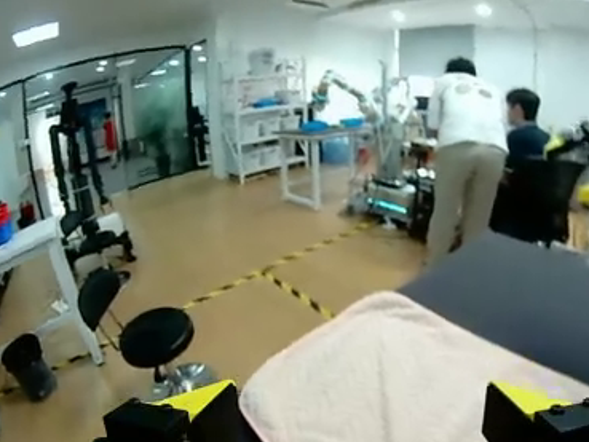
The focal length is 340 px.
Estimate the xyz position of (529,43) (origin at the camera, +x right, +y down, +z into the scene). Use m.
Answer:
(2.615, -2.243, 2.905)

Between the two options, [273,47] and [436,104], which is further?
[273,47]

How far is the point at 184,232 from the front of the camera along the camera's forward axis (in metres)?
2.85

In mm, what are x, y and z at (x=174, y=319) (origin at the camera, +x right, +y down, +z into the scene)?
(-449, 345, 1151)

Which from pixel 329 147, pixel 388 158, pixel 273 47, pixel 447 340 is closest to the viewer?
pixel 447 340

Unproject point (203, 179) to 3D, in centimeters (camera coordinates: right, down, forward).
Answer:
(-124.5, -57.4, 447.9)

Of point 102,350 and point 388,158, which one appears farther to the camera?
point 388,158

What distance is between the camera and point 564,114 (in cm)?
288.2

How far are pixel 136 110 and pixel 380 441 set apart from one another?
4.91 metres

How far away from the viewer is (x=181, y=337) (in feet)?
3.49

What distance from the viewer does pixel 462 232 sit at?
161.0 centimetres

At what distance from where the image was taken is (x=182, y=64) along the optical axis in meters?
4.31

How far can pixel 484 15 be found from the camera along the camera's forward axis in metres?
2.84

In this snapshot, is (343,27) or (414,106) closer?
(414,106)

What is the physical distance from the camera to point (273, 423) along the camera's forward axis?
333mm

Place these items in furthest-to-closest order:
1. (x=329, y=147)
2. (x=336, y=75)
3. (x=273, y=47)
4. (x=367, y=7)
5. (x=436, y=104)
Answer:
(x=329, y=147)
(x=273, y=47)
(x=367, y=7)
(x=336, y=75)
(x=436, y=104)

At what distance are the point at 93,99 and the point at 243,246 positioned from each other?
3.45 meters

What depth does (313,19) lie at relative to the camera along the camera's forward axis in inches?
149.35

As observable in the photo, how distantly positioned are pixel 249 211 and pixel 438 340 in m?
2.80

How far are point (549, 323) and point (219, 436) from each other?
557mm

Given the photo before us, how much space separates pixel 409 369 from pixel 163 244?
2595mm

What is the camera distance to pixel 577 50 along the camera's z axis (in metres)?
2.47

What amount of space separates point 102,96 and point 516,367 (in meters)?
5.12
